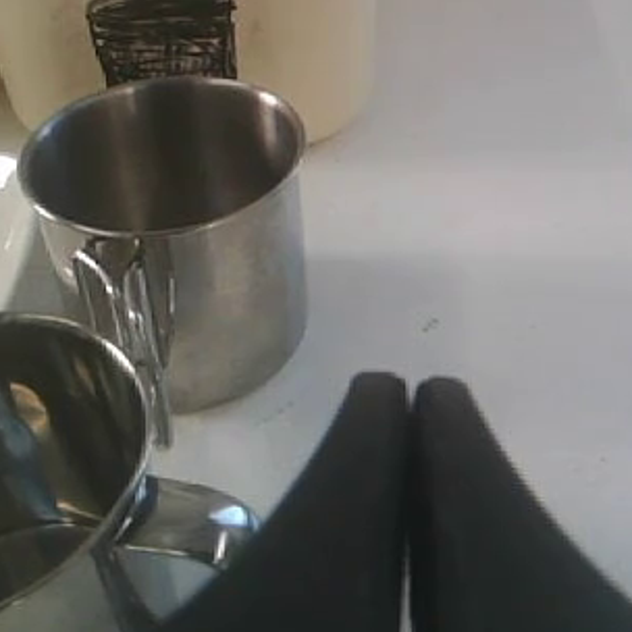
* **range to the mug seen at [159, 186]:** 39 centimeters
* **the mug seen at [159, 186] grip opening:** 8 centimeters
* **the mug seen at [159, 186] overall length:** 12 centimeters
